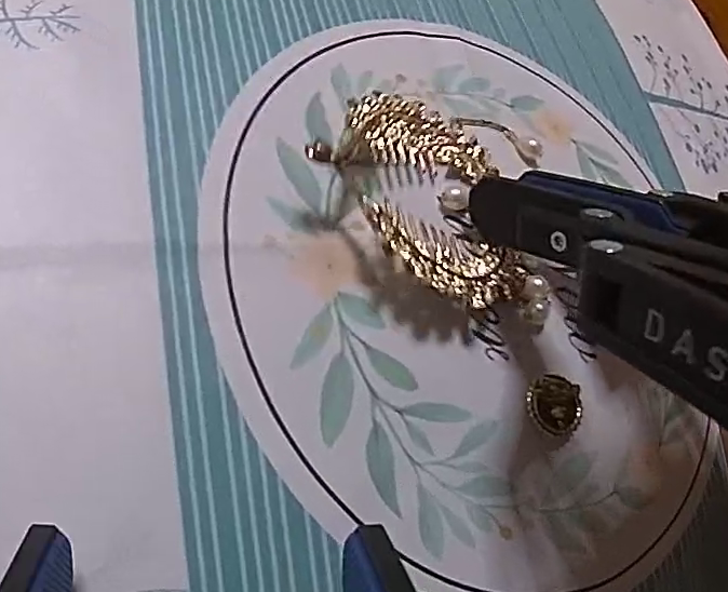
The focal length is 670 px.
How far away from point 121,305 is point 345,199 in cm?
7.2

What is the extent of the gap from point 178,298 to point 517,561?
0.115m

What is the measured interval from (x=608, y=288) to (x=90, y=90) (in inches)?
5.62

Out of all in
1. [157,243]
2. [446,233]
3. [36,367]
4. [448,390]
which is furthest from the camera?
[446,233]

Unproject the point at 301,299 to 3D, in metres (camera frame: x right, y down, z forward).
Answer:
(-0.016, 0.001, 0.171)

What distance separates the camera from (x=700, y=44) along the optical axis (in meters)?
0.363

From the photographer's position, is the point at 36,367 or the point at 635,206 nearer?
the point at 36,367

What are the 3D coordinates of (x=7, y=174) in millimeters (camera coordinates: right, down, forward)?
(-89, -33, 150)

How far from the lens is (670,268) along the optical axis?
0.368ft

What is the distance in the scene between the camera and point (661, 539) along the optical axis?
0.199 metres

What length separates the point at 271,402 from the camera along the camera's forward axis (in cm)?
15.7

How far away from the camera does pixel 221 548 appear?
0.456 ft

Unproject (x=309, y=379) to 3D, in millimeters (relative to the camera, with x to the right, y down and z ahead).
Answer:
(-13, 21, 164)

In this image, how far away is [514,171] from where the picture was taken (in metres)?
0.226

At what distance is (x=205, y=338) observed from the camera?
0.512 ft

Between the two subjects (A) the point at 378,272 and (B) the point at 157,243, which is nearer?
(B) the point at 157,243

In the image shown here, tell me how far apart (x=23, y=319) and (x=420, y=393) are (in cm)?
10.3

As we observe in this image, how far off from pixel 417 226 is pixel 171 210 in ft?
0.238

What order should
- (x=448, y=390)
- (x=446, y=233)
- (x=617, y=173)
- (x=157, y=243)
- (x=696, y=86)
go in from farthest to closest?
(x=696, y=86) > (x=617, y=173) > (x=446, y=233) > (x=448, y=390) > (x=157, y=243)

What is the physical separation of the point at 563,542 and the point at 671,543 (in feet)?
0.177

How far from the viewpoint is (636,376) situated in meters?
0.217

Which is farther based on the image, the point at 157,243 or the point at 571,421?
the point at 571,421

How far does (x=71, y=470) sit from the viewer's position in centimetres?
13.1
